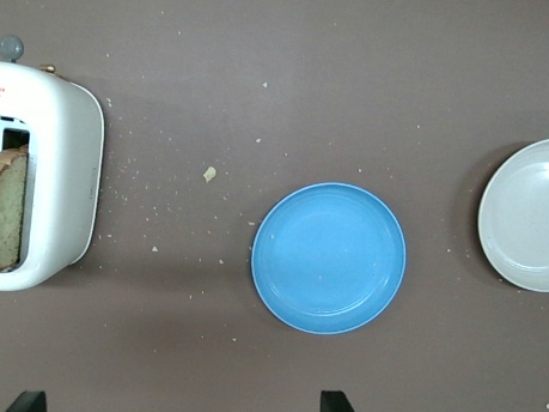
1. If this picture were projected onto a translucent screen, which side would the toaster be on for someone watching from behind it: right or left?
Right
2. A card covers exactly one half of the image, left or right. Which half must it be if the toaster is hidden?
Left
